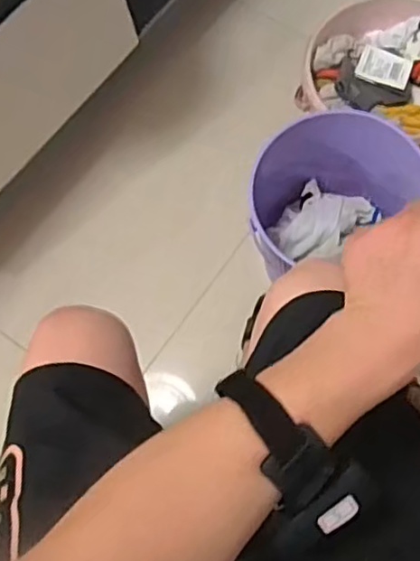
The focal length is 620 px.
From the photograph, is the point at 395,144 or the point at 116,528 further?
the point at 395,144

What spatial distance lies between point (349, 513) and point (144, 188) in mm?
942

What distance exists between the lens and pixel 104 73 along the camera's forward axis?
3.412ft

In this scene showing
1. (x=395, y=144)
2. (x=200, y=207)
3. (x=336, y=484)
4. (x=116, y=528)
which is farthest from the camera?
(x=200, y=207)

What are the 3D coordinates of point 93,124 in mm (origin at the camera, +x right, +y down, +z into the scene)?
(-220, -298, 1211)

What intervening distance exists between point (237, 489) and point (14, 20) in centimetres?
74.6

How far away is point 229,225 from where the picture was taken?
3.812 feet

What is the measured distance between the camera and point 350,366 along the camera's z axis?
0.340 m

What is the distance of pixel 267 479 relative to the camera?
325 mm

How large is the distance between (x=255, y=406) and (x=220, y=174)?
34.61 inches

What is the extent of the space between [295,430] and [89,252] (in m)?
0.958

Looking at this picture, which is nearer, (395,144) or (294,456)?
(294,456)

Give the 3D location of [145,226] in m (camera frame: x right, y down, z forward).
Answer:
(-0.123, -0.105, 1.227)

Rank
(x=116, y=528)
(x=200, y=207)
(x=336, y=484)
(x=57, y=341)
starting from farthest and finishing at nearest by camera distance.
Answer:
(x=200, y=207) → (x=57, y=341) → (x=336, y=484) → (x=116, y=528)

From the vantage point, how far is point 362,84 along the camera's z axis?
1.004 m

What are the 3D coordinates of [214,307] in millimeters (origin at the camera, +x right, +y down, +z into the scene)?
(10, 48, 1085)

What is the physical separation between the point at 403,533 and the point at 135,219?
2.938 ft

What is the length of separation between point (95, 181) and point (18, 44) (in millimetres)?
375

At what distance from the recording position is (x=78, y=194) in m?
1.224

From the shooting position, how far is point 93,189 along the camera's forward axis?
4.024ft

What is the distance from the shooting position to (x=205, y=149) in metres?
1.189

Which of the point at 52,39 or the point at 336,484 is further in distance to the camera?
the point at 52,39

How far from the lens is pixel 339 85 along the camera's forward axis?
1005 mm
